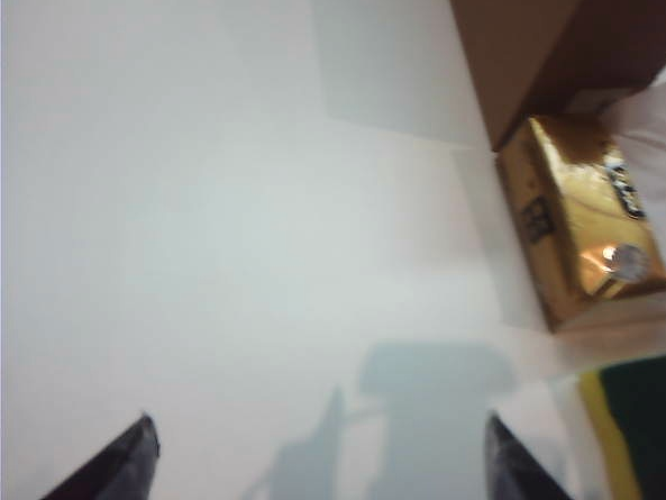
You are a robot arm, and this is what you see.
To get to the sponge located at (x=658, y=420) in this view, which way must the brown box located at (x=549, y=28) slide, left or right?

Right

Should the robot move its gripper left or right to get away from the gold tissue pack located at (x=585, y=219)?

Left

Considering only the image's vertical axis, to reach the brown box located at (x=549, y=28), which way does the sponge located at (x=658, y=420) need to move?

Up

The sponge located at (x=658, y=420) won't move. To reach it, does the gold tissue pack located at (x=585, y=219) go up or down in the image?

Down

